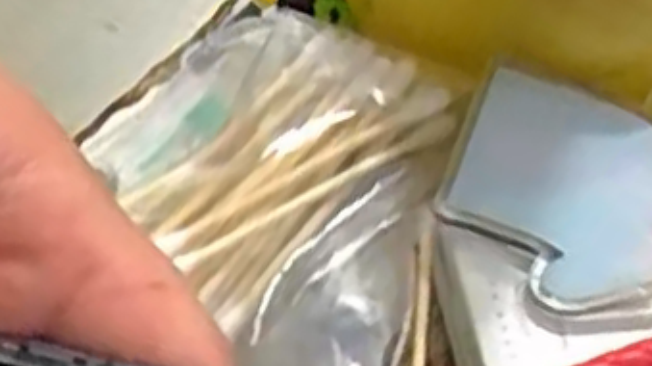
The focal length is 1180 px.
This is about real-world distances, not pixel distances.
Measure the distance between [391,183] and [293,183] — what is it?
19 mm

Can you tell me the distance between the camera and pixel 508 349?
210mm

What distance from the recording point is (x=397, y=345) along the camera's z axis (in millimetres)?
222

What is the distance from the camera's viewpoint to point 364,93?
0.23 m

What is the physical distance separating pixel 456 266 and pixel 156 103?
0.07 m

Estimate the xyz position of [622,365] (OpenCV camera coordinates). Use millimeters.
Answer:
(51, 31, 201)

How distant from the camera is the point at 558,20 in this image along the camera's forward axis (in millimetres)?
215

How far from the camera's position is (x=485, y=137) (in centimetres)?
22.4

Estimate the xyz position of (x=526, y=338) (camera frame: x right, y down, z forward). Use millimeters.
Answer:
(36, 28, 211)

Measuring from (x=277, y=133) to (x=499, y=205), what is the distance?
4.4 cm

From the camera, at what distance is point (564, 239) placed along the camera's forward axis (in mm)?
215

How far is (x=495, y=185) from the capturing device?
21.9 centimetres

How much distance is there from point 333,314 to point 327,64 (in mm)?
50

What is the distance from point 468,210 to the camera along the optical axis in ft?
0.72

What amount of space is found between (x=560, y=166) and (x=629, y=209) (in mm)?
15

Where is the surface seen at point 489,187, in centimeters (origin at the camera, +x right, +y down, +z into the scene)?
(3.0, 0.1, 21.9)

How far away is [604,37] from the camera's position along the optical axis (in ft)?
0.71
